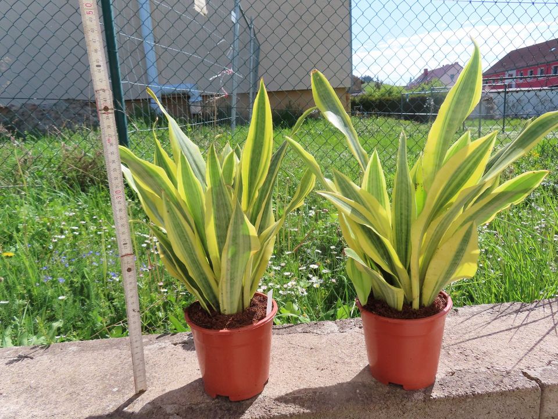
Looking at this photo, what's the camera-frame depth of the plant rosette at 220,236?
811 mm

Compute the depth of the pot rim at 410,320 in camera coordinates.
817 mm

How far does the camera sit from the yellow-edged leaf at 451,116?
806 mm

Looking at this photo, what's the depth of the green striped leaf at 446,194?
813 mm

